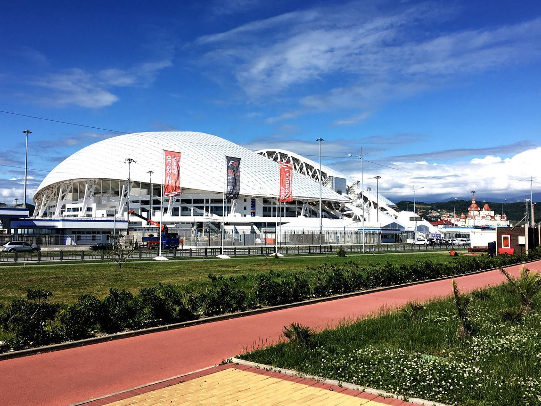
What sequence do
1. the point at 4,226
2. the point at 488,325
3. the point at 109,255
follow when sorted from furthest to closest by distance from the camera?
the point at 4,226, the point at 109,255, the point at 488,325

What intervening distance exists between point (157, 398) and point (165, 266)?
2293 cm

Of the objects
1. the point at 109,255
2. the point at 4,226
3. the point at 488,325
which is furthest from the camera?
the point at 4,226

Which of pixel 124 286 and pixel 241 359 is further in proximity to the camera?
pixel 124 286

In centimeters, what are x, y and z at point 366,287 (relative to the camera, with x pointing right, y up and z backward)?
(370, -326, -1753)

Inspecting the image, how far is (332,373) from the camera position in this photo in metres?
6.87

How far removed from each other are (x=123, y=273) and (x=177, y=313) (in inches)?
549

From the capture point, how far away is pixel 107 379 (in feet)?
23.5

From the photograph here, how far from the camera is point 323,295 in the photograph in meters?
15.6

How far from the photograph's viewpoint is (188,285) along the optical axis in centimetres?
1684

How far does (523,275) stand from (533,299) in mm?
2321

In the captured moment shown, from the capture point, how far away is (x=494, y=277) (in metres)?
21.5

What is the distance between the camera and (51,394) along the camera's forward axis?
21.3 ft

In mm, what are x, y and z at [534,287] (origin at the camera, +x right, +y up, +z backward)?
(6269, -2005, -10767)

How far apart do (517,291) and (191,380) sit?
933cm

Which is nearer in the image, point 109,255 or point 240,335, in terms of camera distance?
point 240,335

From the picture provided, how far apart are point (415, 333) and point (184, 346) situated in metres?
4.67

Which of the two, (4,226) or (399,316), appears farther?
(4,226)

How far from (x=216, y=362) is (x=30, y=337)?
3893mm

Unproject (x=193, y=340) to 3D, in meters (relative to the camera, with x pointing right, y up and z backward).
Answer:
(-1.63, -2.90, -9.65)

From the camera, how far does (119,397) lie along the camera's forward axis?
20.3ft

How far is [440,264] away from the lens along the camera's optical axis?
22797 millimetres

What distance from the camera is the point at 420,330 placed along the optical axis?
9434 mm
